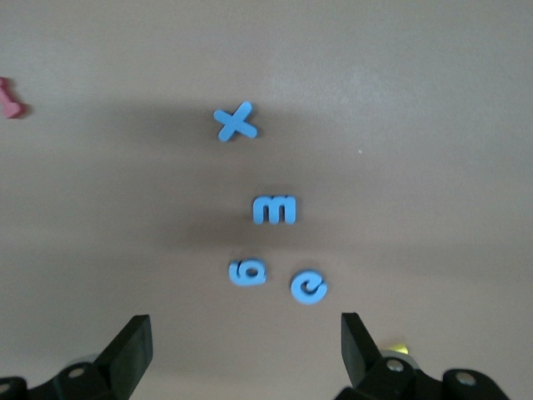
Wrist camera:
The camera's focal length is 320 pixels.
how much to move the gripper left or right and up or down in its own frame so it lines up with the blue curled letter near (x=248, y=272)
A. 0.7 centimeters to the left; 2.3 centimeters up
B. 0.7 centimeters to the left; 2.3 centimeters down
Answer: B
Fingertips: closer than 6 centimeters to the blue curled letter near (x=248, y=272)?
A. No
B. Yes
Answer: A
